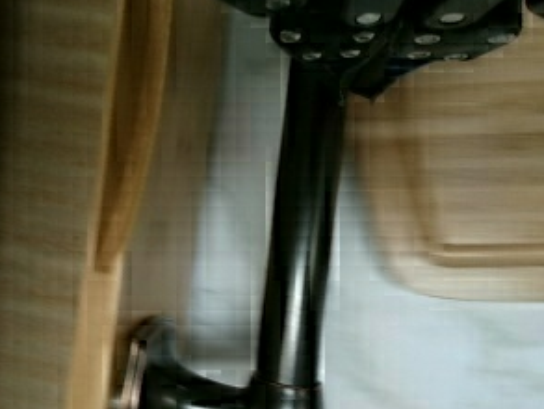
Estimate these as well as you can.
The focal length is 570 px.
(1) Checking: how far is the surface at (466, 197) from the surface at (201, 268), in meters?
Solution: The distance is about 0.120 meters.
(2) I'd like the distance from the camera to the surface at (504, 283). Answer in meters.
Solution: I'd say 0.245 meters.
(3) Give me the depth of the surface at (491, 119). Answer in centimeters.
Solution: It's roughly 24.8 centimeters from the lens.
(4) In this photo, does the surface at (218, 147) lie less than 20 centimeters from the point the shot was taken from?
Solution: No
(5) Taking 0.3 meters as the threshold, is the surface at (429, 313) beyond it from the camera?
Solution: No
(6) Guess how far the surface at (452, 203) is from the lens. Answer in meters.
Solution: Roughly 0.248 meters from the viewpoint.
